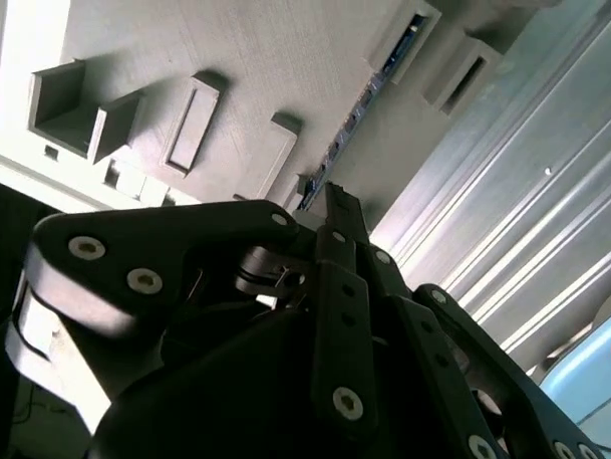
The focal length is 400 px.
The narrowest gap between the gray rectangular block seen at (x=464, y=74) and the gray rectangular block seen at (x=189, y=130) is 4.2 inches.
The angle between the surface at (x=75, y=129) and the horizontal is 84 deg.
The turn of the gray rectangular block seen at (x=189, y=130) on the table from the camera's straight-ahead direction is 24 deg.
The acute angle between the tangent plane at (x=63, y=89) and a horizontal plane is 86 deg.
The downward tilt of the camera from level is 60 deg.
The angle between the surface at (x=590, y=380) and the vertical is 88 deg.
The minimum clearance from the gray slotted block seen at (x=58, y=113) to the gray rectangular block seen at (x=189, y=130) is 0.8 inches.
